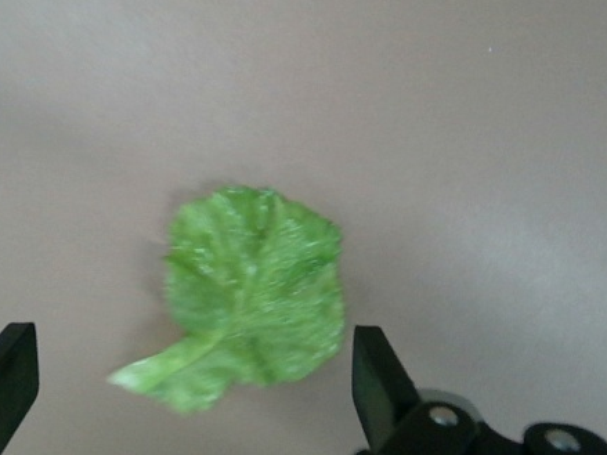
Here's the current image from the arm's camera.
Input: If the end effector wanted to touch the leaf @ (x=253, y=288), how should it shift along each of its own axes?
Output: 2.6 centimeters right, 3.8 centimeters down, 16.9 centimeters forward
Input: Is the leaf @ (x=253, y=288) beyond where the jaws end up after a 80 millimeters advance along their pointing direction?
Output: yep
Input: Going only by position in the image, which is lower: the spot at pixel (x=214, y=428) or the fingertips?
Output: the spot at pixel (x=214, y=428)
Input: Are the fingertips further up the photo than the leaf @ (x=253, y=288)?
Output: nope
